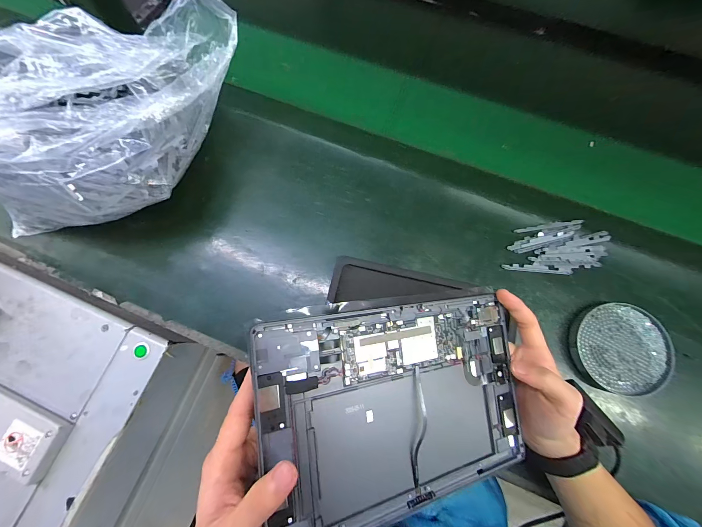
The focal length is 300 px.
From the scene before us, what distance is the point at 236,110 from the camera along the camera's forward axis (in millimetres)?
496

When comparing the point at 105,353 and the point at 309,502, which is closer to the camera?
the point at 309,502

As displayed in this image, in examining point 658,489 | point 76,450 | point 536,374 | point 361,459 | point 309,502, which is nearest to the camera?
point 309,502

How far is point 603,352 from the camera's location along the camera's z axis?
15.62 inches

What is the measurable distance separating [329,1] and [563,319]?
0.739 m

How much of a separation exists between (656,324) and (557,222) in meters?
0.179

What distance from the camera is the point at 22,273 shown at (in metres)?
0.481

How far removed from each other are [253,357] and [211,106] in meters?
0.363

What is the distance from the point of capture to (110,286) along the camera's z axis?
1.433 feet

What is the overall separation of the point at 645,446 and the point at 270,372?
47.7 centimetres

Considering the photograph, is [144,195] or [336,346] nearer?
[336,346]

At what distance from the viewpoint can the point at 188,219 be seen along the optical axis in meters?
0.475

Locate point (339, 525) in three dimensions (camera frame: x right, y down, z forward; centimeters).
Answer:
(-0.9, 19.9, 22.7)

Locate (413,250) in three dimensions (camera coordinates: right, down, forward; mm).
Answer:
(93, -20, 445)

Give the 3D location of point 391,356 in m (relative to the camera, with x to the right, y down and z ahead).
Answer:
(0.036, 0.082, 0.264)

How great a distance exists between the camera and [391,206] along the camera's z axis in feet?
1.485

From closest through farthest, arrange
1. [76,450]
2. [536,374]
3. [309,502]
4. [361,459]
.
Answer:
[309,502], [361,459], [536,374], [76,450]

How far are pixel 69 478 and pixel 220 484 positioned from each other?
14.99 inches

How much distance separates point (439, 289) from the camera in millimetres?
413

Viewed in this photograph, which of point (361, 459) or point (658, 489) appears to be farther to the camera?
point (658, 489)

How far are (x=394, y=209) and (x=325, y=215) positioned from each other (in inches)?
4.14

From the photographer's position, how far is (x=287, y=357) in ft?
0.747

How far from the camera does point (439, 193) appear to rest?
450mm
